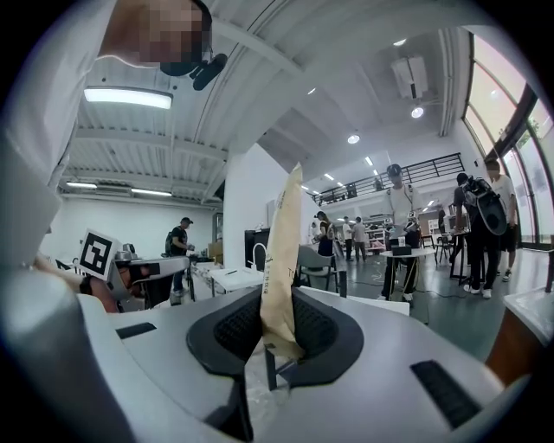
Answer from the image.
- Seen from the camera, which is farther off, the packet at (x=280, y=252) or pixel (x=256, y=131)?
- pixel (x=256, y=131)
- Pixel (x=177, y=141) vs pixel (x=396, y=206), which is nearer the lens?
- pixel (x=396, y=206)
- Which one is closer to the lens, pixel (x=291, y=124) or pixel (x=169, y=179), in this image?
- pixel (x=169, y=179)
- Which is farther from the spot the photo was taken from, pixel (x=203, y=126) or pixel (x=370, y=118)?
- pixel (x=370, y=118)
- how far pixel (x=169, y=179) from the packet at (x=280, y=252)
- approximately 4.05 m
- Give an estimate of the distance between pixel (x=370, y=118) and pixel (x=396, y=206).
- approximately 5.09 m
